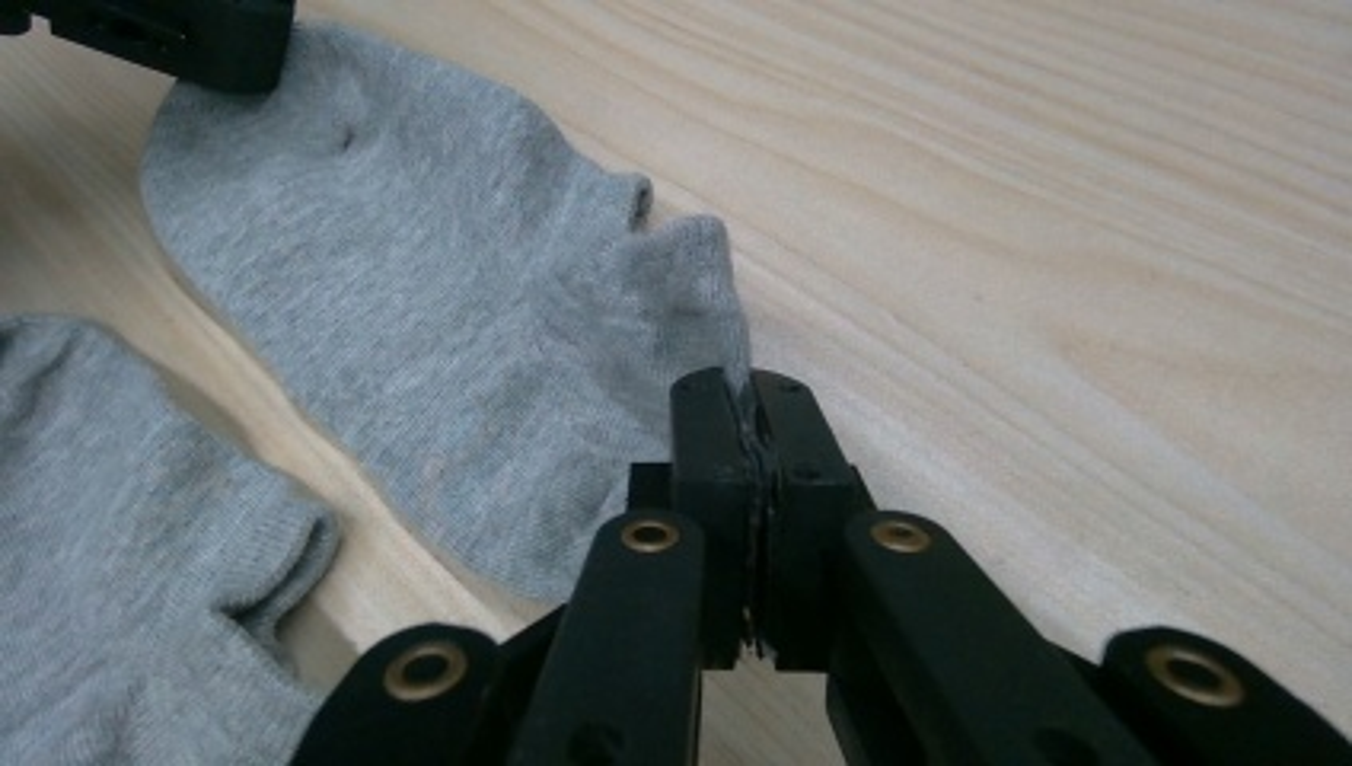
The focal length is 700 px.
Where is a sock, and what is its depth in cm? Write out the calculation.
Location: (435, 266)
Opposite edges: (311, 413), (550, 123)
Apparent size = sqrt((550 - 311)^2 + (413 - 123)^2) = 376 px
True size ≈ 8.0 cm
Distance from the camera = focal length * true size / apparent size = 700 * 8.0 / 376 = 14.9 cm
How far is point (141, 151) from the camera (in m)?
0.182
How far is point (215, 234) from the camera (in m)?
0.159
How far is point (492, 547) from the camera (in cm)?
10.1
